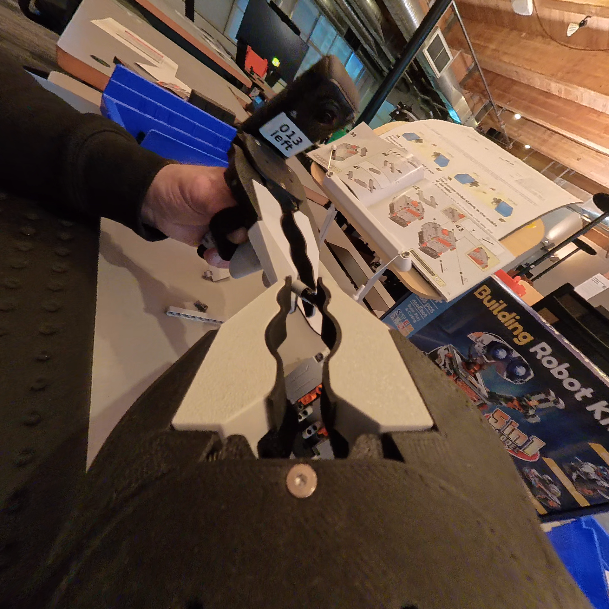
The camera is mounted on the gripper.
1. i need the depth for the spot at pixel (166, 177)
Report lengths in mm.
That's 221 mm.
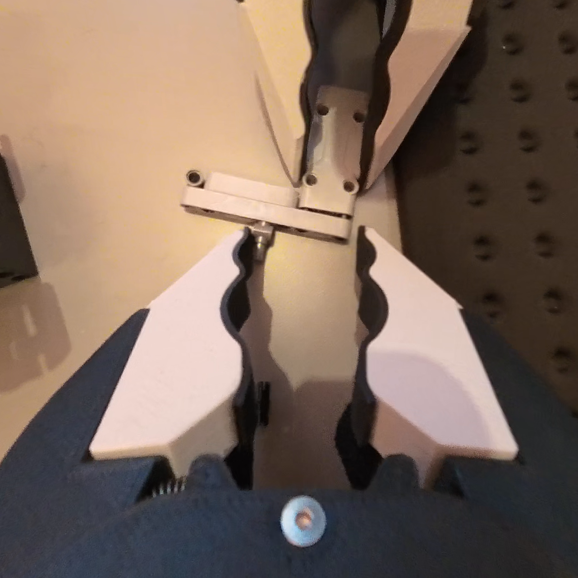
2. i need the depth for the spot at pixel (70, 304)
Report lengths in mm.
That's 153 mm.
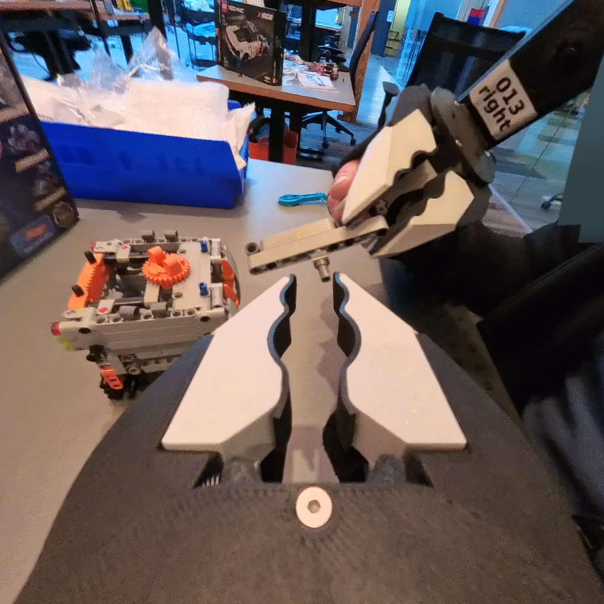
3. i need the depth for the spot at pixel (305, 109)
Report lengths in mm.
That's 1532 mm.
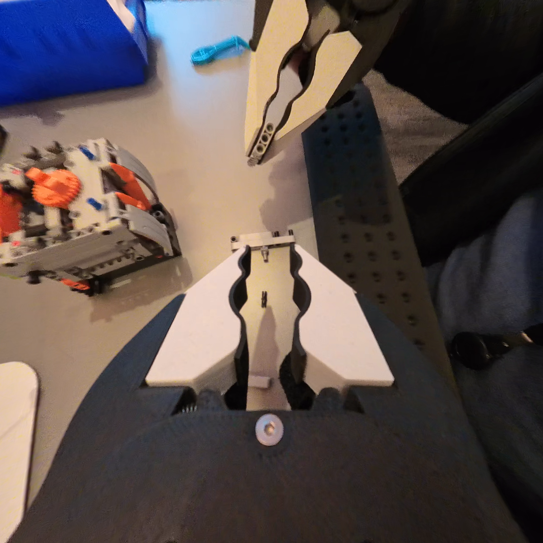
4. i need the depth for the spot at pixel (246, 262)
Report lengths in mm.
That's 124 mm.
